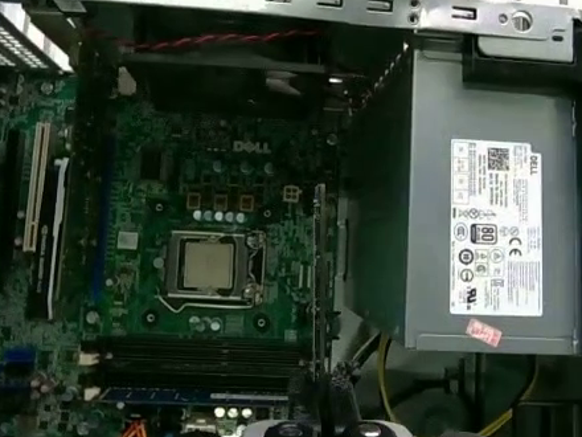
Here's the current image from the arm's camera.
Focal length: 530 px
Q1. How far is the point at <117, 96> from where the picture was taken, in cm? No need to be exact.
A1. 36 centimeters

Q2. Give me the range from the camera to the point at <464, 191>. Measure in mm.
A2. 233 millimeters

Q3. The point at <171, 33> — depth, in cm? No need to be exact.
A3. 23 centimeters

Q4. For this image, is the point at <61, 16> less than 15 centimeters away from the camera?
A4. no

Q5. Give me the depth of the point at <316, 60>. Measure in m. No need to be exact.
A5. 0.23 meters

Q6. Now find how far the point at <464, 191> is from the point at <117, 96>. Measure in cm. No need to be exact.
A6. 25 centimeters

